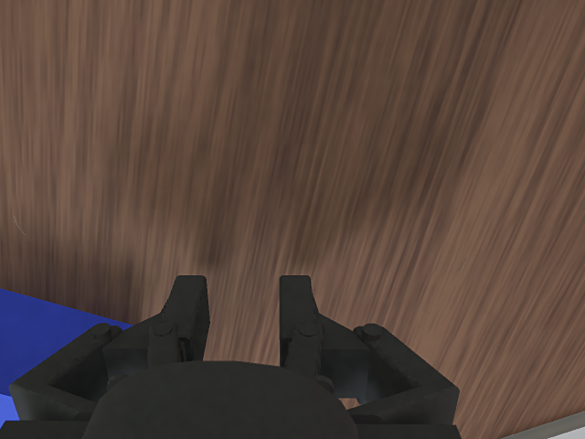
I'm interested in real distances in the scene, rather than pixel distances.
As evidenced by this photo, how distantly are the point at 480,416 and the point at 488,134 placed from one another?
11.0 centimetres

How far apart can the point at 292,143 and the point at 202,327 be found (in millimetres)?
59

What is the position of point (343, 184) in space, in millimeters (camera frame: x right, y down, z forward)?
(15, -11, 143)

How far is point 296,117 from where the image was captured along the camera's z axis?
135 mm

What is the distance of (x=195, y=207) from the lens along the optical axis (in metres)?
0.14

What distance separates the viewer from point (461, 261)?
15.5cm

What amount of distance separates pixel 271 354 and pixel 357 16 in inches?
4.49

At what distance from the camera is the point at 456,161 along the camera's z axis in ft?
0.47

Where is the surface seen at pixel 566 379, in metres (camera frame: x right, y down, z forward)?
(0.099, 0.058, 0.177)

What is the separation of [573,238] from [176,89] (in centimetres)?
13.0

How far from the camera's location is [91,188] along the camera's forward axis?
0.463ft

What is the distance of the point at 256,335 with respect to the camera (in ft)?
0.54

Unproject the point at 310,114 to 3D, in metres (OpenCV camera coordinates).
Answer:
(0.005, -0.030, 0.134)

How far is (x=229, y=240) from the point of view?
0.15 metres

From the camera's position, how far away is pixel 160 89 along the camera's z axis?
130 mm

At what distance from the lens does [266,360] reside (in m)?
0.17
